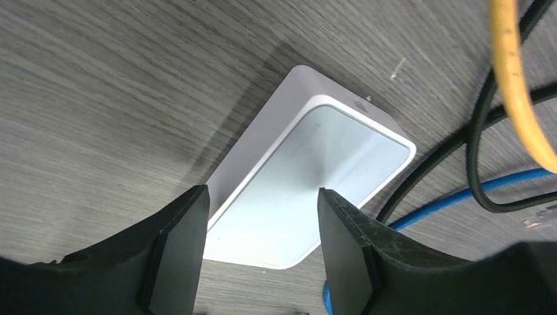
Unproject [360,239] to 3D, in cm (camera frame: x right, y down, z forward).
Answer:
(2.0, 2.0, 8.7)

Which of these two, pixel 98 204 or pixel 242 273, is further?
pixel 242 273

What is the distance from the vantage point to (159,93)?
0.129 metres

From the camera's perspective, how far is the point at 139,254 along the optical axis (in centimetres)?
7.2

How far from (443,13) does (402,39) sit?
0.72 inches

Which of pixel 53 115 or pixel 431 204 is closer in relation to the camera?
pixel 53 115

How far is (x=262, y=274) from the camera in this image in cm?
24.6

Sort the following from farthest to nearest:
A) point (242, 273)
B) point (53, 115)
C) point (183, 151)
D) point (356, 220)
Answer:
point (242, 273)
point (183, 151)
point (53, 115)
point (356, 220)

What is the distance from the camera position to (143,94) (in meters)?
0.127

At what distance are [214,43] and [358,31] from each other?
0.184 feet

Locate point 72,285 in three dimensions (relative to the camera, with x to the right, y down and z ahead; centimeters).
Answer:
(-2.8, 1.7, 4.6)

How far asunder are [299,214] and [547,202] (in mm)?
218

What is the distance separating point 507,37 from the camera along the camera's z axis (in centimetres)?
8.7

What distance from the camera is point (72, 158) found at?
138 millimetres

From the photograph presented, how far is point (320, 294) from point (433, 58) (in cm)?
21.7

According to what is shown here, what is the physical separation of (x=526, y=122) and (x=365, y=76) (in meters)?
0.063

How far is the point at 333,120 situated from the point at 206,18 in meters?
0.058

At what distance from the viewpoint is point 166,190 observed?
164 millimetres

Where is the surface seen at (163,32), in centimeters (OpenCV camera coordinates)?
(-3.9, -4.2, 11.4)

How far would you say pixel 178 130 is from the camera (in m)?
0.142

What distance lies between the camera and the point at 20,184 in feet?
0.458

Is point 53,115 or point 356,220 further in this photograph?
point 53,115

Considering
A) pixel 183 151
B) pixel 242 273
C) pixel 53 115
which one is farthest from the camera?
pixel 242 273
